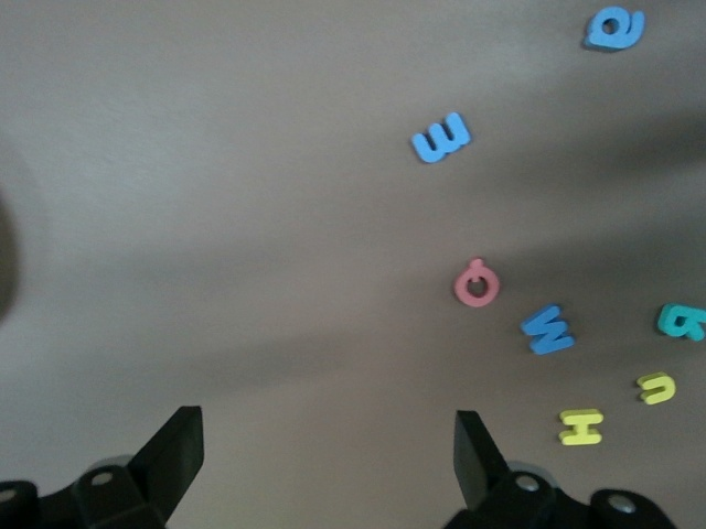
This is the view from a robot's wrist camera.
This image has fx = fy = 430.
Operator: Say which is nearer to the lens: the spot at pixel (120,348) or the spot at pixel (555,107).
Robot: Checking the spot at pixel (120,348) against the spot at pixel (555,107), the one with less depth is the spot at pixel (555,107).
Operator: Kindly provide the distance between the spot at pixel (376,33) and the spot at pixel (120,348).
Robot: The Euclidean distance from the spot at pixel (376,33) to the spot at pixel (120,348) measures 32.6 centimeters.
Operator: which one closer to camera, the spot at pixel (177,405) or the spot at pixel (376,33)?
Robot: Measured from the camera, the closer of the spot at pixel (177,405) and the spot at pixel (376,33) is the spot at pixel (376,33).
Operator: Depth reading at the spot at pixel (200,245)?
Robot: The spot at pixel (200,245) has a depth from the camera of 33.9 centimeters.
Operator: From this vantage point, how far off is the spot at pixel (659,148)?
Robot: The spot at pixel (659,148) lies at roughly 30.8 centimeters from the camera.
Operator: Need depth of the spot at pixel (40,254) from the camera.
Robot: In camera coordinates, the spot at pixel (40,254) has a depth of 34.6 centimeters.
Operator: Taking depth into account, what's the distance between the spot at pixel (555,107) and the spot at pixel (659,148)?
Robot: A straight line from the spot at pixel (555,107) to the spot at pixel (659,148) would be 8.3 centimeters long.
